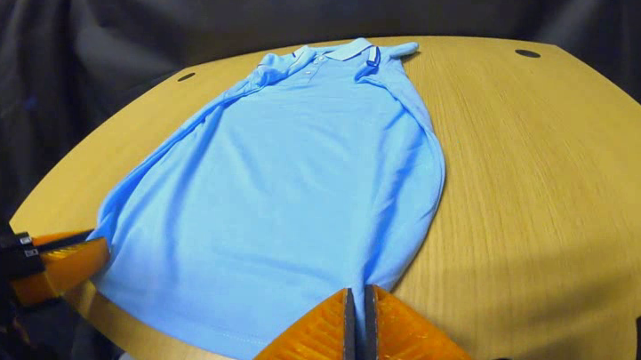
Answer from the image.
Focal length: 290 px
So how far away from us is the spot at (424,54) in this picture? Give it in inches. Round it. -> 18 in
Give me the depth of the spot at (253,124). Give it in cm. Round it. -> 34 cm
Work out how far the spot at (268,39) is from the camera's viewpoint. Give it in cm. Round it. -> 67 cm
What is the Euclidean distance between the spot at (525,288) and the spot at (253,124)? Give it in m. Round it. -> 0.33 m
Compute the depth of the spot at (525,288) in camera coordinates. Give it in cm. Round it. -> 12 cm
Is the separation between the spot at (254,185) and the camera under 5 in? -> no
